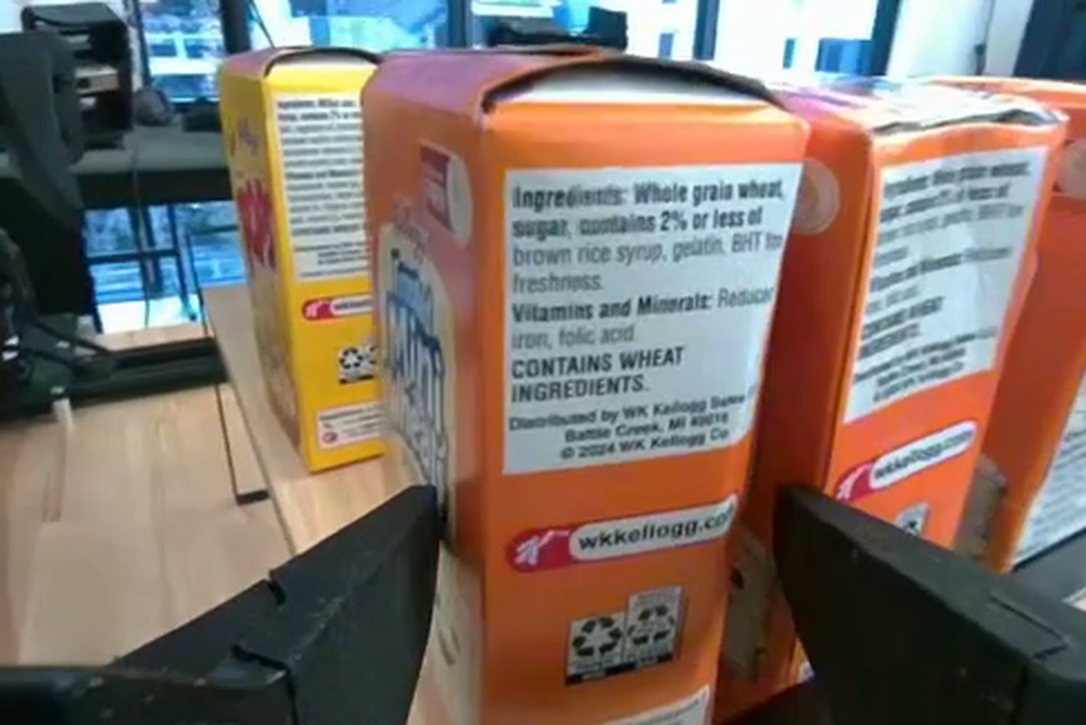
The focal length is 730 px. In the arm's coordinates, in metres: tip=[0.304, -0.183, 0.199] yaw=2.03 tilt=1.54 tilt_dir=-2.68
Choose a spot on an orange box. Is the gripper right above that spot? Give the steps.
Orange box: pixel (580, 177)
Where the gripper would land: (615, 511)
Gap right in the picture ≈ -0.009 m
Gap up in the picture ≈ -0.016 m, ignoring height (the point only appears above the landing spot because of the viewpoint)
Picture right, in the arm's axes = (cos(yaw), sin(yaw)) = (cos(2.03), sin(2.03)) = (-0.443, 0.896)
Picture up, in the arm's axes = (-sin(yaw), cos(yaw)) = (-0.896, -0.443)
Move = gap right · picture right + gap up · picture up = -0.009 · (-0.443, 0.896) + (-0.016) · (-0.896, -0.443) = (0.018, -0.001) m
New position = tip + move = (0.304, -0.183) + (0.018, -0.001) = (0.322, -0.184) m
Distance to move = √(0.018² + (-0.001)²) = 0.018 m
Lined up (within 0.02 m)? 0.018 < 0.02, so yes
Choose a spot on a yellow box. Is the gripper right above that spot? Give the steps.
Yellow box: pixel (293, 132)
Where the gripper would land: (615, 511)
Gap right in the picture ≈ -0.080 m
Gap up in the picture ≈ 0.107 m
Picture right, in the arm's axes = (cos(yaw), sin(yaw)) = (cos(2.03), sin(2.03)) = (-0.443, 0.896)
Picture up, in the arm's axes = (-sin(yaw), cos(yaw)) = (-0.896, -0.443)
Move = gap right · picture right + gap up · picture up = -0.080 · (-0.443, 0.896) + 0.107 · (-0.896, -0.443) = (-0.060, -0.119) m
New position = tip + move = (0.304, -0.183) + (-0.060, -0.119) = (0.244, -0.302) m
Distance to move = √((-0.060)² + (-0.119)²) = 0.133 m
Lined up (within 0.02 m)? 0.133 ≥ 0.02, so no
